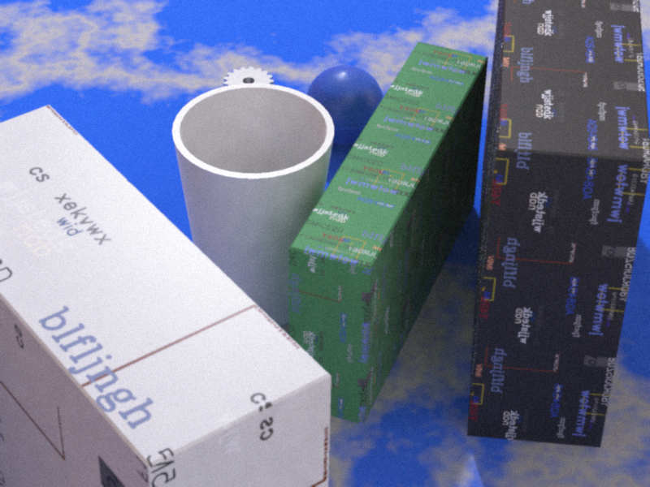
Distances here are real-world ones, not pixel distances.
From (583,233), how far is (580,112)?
0.048m

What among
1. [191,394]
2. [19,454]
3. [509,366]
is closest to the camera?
[191,394]

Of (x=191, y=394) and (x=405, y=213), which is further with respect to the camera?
(x=405, y=213)

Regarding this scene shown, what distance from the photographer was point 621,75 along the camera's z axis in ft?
2.191

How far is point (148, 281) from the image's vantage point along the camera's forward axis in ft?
1.592

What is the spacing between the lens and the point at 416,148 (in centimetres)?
73.8

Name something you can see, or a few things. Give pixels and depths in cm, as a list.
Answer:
- box [387, 225]: 69.6 cm
- ball [347, 99]: 86.6 cm

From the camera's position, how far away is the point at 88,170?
20.71 inches

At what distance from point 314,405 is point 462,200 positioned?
1.236ft

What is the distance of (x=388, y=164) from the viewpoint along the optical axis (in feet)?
2.390

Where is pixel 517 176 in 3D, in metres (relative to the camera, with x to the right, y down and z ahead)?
(0.074, -0.026, 0.635)

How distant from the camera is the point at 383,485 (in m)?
0.706

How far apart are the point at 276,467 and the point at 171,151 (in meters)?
0.444

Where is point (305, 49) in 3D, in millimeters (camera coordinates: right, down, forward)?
(-12, -114, 967)

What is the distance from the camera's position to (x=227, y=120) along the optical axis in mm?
768

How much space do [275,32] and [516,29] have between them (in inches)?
12.24

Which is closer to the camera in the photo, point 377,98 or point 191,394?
point 191,394

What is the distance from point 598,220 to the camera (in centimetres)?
64.5
